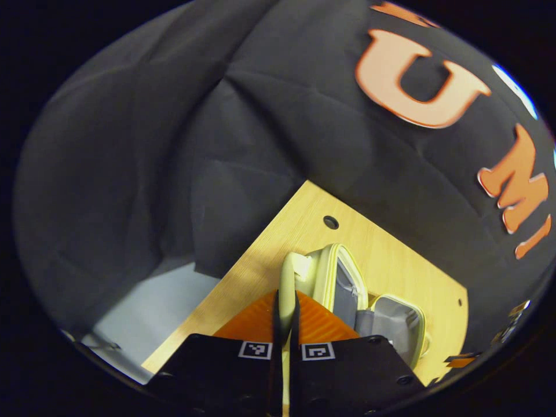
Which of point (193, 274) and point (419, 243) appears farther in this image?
point (193, 274)

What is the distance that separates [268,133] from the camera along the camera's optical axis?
21.21 inches

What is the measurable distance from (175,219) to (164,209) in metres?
0.099

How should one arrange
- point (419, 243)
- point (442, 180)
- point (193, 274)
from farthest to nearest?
point (193, 274) > point (419, 243) > point (442, 180)

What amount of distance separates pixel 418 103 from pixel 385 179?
0.265 metres

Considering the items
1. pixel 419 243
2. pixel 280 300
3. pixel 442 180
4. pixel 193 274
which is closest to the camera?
pixel 280 300

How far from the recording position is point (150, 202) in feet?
2.044

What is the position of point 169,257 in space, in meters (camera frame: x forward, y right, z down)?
(0.965, -0.668, 0.335)

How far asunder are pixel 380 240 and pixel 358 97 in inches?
21.12

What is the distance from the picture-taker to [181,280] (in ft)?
3.371

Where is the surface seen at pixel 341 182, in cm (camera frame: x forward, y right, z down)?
(53.5, 19.2, -9.2)

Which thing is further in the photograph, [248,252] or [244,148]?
[244,148]

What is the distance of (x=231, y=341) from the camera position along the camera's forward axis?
0.197 feet

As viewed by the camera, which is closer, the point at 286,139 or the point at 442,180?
the point at 442,180

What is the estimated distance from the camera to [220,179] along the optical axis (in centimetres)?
68.2

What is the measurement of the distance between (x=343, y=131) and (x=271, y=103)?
0.224 metres

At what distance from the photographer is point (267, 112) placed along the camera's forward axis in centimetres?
48.4

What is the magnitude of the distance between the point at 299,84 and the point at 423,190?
0.477 meters

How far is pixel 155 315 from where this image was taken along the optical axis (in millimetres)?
799

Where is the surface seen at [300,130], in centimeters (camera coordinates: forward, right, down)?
(48.0, 6.2, -25.3)

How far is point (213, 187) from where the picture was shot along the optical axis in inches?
27.67

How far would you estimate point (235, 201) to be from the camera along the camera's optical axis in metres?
0.738

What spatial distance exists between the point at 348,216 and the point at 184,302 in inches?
44.11
